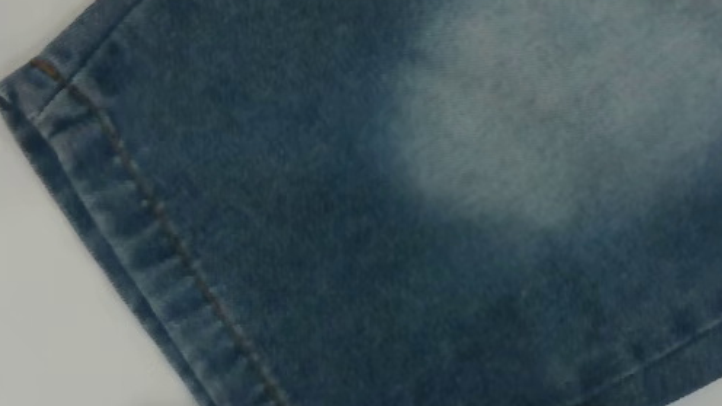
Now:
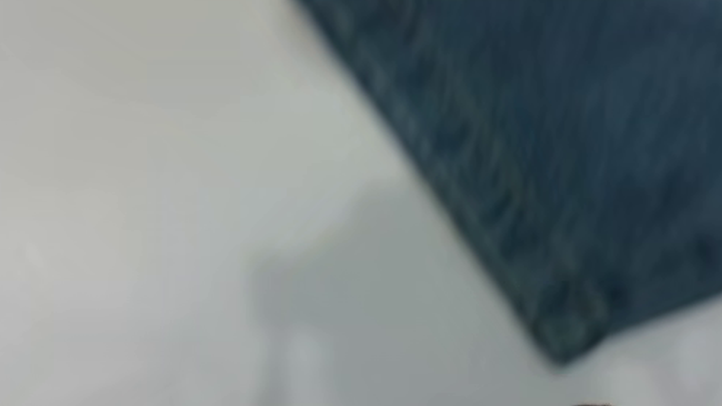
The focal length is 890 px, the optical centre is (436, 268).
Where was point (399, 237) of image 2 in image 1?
out of view
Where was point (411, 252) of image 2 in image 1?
out of view
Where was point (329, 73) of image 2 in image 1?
[110, 299]
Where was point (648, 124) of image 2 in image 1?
[402, 348]
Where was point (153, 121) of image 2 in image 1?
out of view
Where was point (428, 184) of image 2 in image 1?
[201, 401]
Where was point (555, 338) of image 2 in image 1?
out of view
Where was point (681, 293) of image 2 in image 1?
out of view
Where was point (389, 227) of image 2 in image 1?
out of view
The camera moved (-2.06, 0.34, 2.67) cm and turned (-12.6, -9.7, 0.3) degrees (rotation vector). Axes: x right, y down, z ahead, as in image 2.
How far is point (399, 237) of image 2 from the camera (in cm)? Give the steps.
In image 1: out of view, so can't triangulate
Depth ≈ 24.7 cm
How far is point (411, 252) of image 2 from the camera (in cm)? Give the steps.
In image 1: out of view, so can't triangulate
Depth ≈ 24.7 cm
